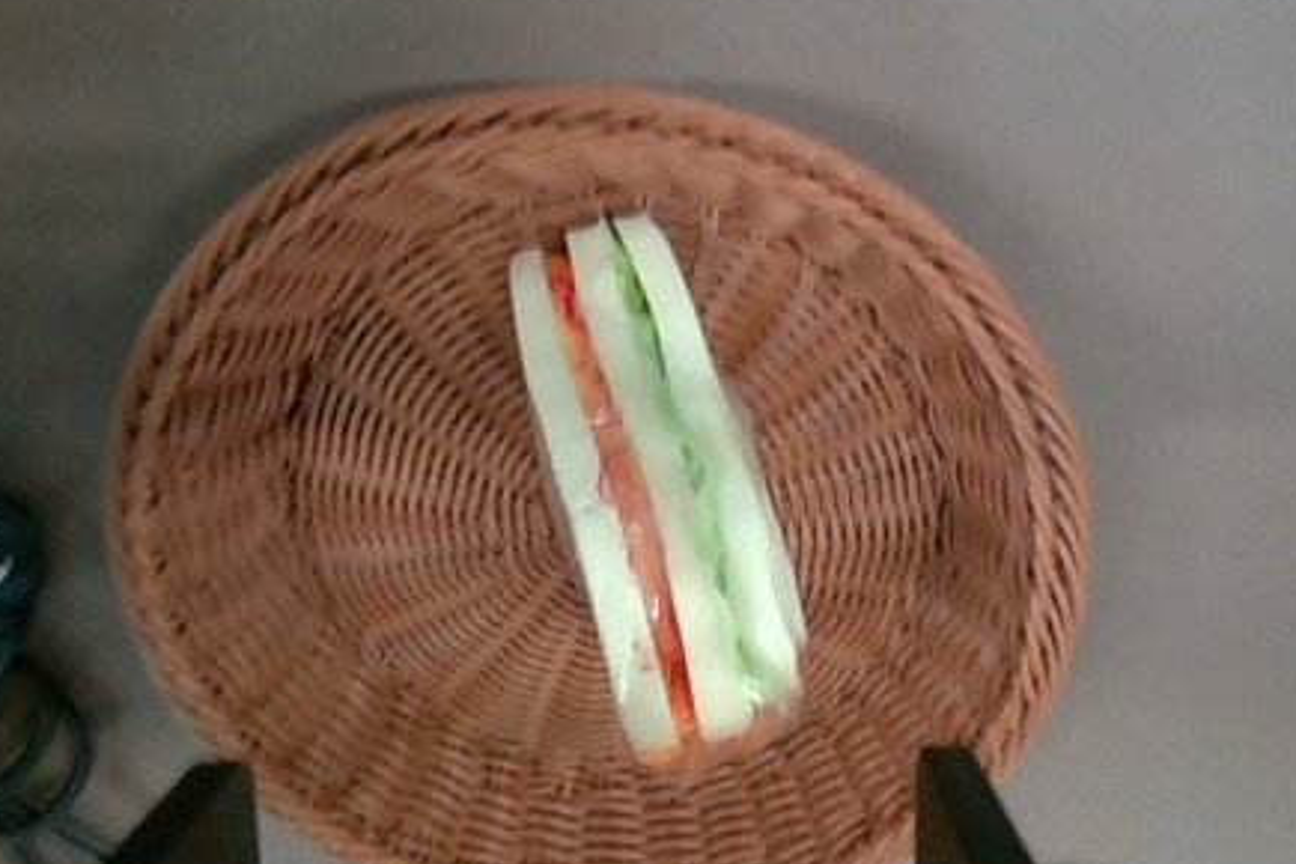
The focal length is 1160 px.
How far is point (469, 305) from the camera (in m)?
0.357
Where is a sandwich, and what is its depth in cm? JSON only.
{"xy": [653, 504], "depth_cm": 29.1}
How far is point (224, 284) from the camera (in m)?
0.312
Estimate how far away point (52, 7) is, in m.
0.339
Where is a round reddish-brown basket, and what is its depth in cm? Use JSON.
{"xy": [296, 513], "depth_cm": 38.7}
